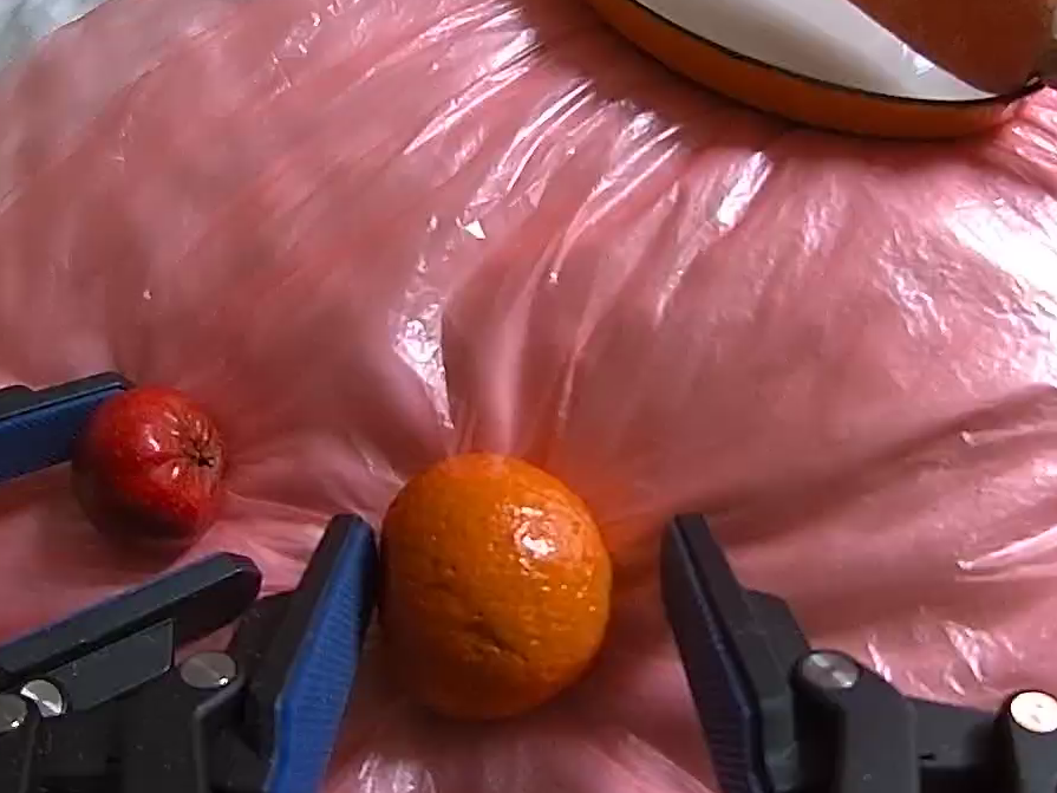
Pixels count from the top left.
Can you tell how far the apple is from the camera? approximately 122 mm
Can you estimate how wide the orange actually is? approximately 35 mm
Distance, the orange located at (497, 600) to the apple located at (149, 456)? approximately 71 mm
